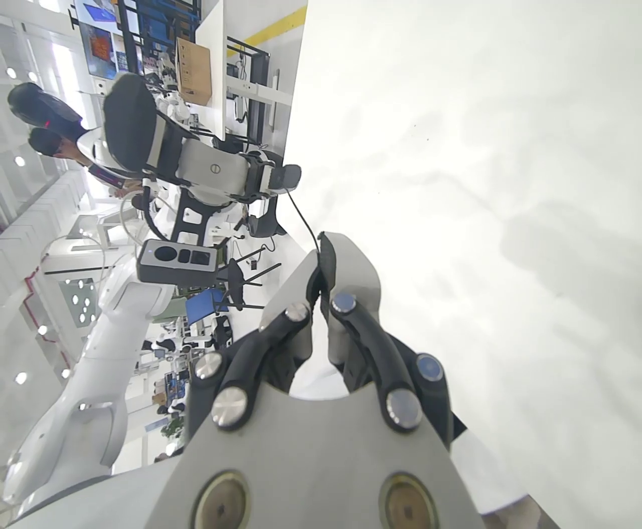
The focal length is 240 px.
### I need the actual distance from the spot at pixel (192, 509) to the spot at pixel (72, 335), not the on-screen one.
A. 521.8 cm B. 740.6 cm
B

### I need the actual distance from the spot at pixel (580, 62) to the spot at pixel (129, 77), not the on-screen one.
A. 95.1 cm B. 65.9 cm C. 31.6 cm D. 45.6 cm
C

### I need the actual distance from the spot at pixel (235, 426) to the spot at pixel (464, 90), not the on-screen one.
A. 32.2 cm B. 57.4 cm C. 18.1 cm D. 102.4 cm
A

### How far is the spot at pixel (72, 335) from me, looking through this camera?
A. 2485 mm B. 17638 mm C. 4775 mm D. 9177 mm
C

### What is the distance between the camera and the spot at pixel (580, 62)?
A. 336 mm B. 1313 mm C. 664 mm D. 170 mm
D

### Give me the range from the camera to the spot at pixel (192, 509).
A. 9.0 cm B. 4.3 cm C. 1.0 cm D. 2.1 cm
B

